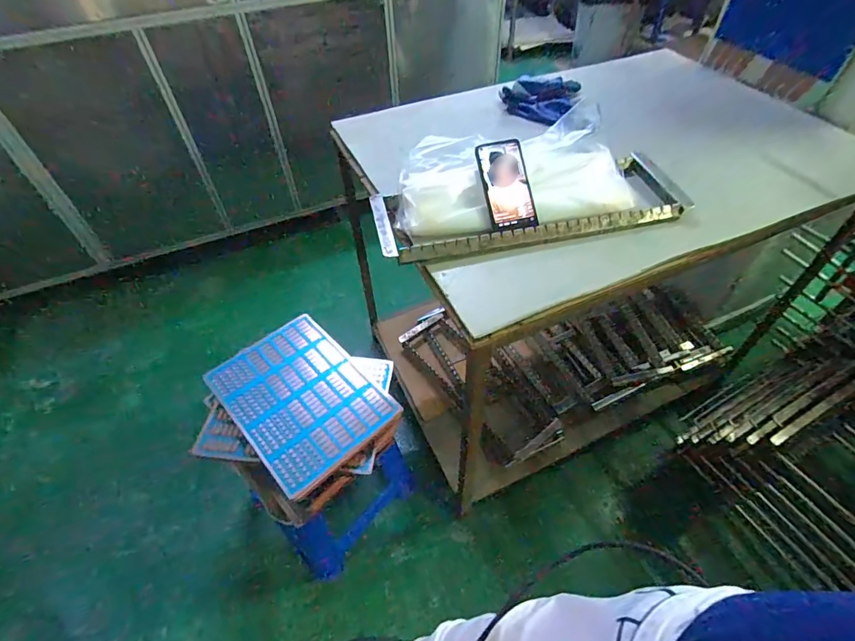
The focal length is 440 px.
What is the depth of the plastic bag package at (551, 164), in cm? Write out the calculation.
Endpoints: (396, 224), (629, 183)
Actual span ≈ 41.7 cm
Span in the image = sqrt((629 - 396)^2 + (224 - 183)^2) = 237 px
Depth = focal length * actual span / span in the image = 440 * 41.7 / 237 = 77.4 cm
